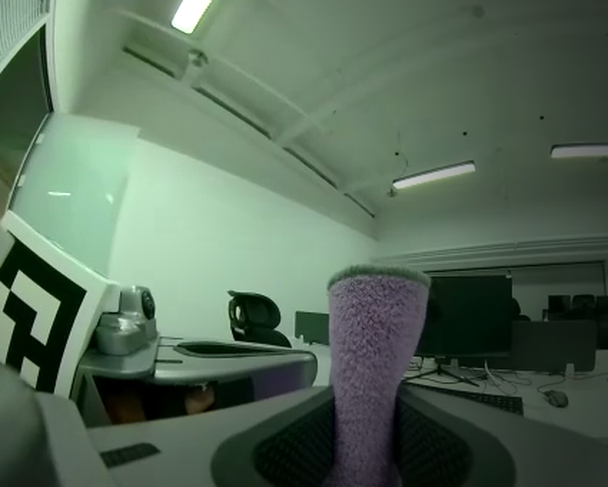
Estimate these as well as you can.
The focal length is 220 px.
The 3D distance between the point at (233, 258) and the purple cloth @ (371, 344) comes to 2.69 m.
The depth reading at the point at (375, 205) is 4.75 m.
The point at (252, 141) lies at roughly 3.13 m from the camera.
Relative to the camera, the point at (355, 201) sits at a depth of 4.51 m.
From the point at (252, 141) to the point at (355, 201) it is 2.36 m.
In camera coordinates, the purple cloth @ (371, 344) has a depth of 0.07 m.
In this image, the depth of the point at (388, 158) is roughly 3.32 m.
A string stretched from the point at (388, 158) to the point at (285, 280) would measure 2.52 m.
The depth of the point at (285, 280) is 3.01 m.
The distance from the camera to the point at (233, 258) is 2.62 m.
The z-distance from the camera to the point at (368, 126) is 2.85 m.
